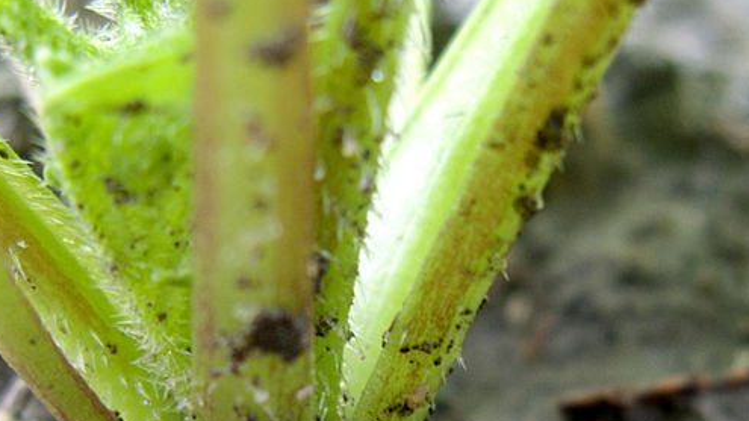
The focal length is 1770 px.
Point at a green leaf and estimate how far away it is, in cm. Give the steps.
Position in the image: (133, 173)
Edges: (111, 58), (176, 380)
Span in pixels = √((176 − 111)² + (380 − 58)²) = 328 px
Actual span ≈ 2.0 cm
Distance = focal length × actual span / span in pixels = 1770 × 2.0 / 328 = 10.8 cm
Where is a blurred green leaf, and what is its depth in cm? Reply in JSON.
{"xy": [2, 0], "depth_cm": 10.9}
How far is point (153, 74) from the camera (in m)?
0.10
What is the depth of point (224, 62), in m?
0.10
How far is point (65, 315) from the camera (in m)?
0.12
